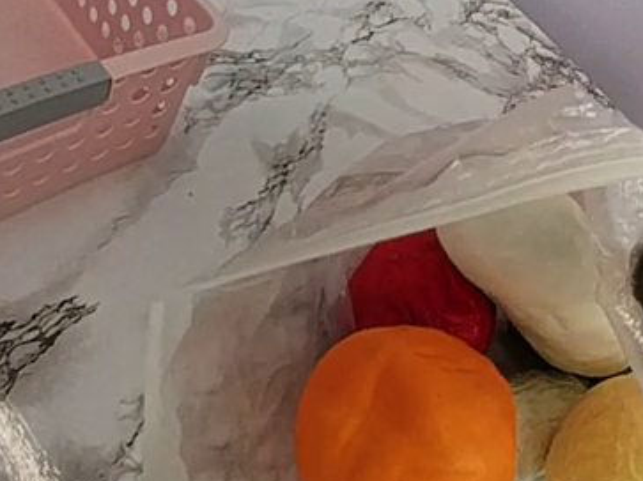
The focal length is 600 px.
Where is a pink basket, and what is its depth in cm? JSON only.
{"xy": [2, 46], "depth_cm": 26.9}
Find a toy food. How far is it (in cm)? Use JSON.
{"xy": [408, 412], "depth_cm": 16.7}
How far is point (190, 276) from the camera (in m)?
0.259
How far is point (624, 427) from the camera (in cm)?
20.6
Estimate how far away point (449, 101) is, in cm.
43.8
